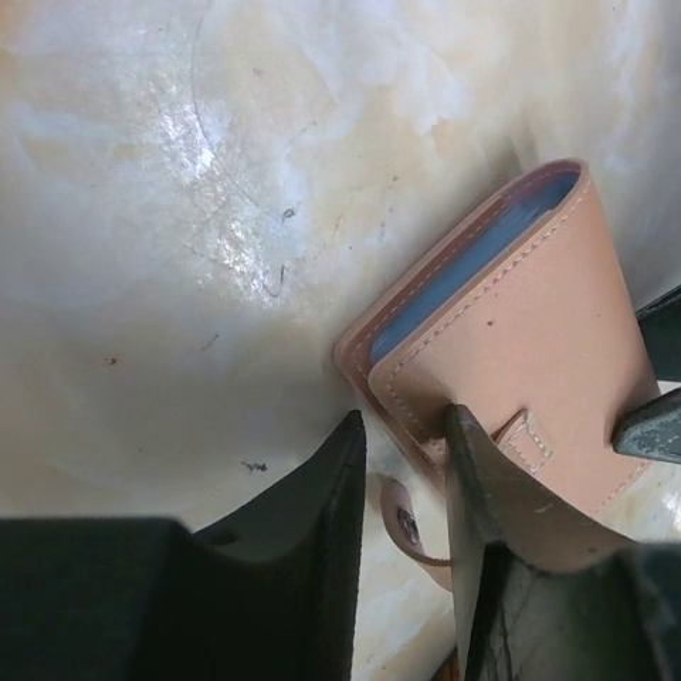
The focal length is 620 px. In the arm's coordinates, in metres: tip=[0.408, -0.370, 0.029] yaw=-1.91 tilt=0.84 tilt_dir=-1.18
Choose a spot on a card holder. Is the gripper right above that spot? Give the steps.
Card holder: pixel (500, 334)
Where the gripper would land: (407, 420)
Error right in the picture: about 0.020 m
Error up in the picture: about 0.021 m
Picture right, in the arm's axes = (cos(yaw), sin(yaw)) = (cos(-1.91), sin(-1.91)) = (-0.333, -0.943)
Picture up, in the arm's axes = (-sin(yaw), cos(yaw)) = (0.943, -0.333)
Move = error right * picture right + error up * picture up = 0.020 * (-0.333, -0.943) + 0.021 * (0.943, -0.333) = (0.013, -0.026) m
New position = tip + move = (0.408, -0.370) + (0.013, -0.026) = (0.421, -0.396) m
Distance to move = sqrt(0.013^2 + (-0.026)^2) = 0.029 m
Lined up (within 0.02 m)? 0.029 >= 0.02, so no
